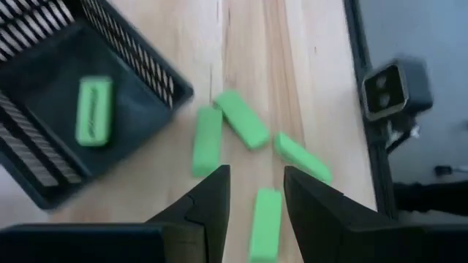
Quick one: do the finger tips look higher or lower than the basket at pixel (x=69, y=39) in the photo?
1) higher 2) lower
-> 2)
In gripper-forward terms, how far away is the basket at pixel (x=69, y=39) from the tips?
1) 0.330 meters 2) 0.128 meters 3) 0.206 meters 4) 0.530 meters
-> 2)
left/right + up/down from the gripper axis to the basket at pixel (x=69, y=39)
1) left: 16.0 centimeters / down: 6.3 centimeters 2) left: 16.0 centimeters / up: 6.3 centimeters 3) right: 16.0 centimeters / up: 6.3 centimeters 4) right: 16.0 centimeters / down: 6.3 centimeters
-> 2)
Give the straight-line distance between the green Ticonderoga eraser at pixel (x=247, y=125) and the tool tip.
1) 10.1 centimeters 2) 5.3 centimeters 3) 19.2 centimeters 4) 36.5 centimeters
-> 1)
